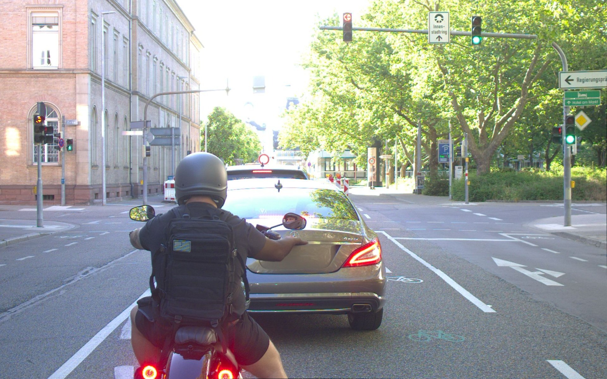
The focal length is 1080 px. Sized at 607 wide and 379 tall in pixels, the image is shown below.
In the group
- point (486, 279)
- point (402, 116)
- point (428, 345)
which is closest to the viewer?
point (428, 345)

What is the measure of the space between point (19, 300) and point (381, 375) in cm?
651

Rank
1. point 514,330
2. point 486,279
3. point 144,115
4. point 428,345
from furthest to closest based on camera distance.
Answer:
point 144,115 > point 486,279 > point 514,330 > point 428,345

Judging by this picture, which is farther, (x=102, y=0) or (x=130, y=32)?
(x=130, y=32)

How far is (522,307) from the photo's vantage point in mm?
12269

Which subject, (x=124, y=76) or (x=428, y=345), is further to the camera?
(x=124, y=76)

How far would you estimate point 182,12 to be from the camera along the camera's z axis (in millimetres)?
79132

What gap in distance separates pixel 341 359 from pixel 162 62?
6016 centimetres

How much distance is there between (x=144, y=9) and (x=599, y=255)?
43.6 meters

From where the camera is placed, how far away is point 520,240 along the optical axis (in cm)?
2503

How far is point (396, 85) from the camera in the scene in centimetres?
7028

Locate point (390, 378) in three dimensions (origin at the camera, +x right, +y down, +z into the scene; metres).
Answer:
(0.66, 1.42, 8.04)

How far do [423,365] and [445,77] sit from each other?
47863 millimetres

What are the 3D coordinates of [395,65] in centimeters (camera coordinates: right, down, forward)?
(602, -762, 6896)

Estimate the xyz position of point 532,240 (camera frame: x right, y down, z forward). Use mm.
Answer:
(5330, 1249, 25010)

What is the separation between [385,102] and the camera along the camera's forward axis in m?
73.1

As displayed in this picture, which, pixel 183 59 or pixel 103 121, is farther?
pixel 183 59

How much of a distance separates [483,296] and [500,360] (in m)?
4.54

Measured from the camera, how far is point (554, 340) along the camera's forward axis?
9899 millimetres

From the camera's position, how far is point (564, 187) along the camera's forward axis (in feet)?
171

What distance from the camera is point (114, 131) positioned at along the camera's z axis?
48.7 meters

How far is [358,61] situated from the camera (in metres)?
74.3

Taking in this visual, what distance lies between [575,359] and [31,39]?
42708 millimetres
